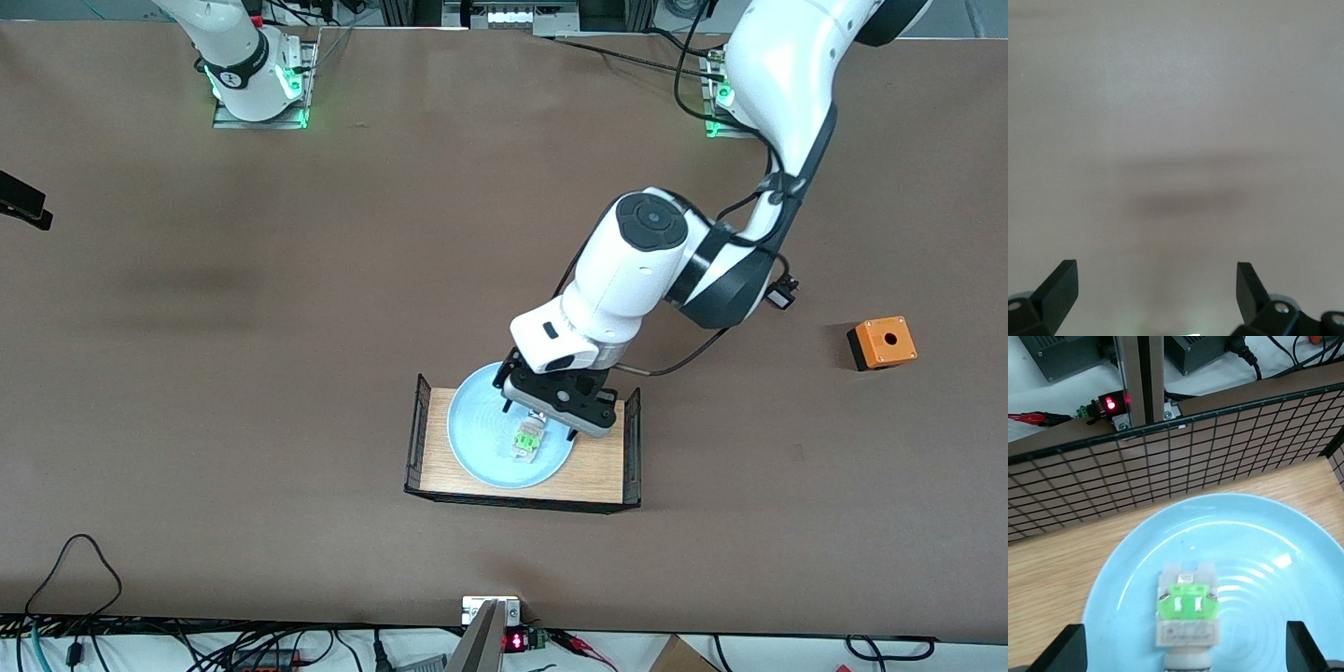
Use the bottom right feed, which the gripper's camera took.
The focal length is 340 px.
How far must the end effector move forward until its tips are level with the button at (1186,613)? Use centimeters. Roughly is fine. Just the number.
4

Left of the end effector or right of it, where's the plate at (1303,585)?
right

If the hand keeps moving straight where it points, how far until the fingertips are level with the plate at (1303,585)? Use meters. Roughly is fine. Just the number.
0.07

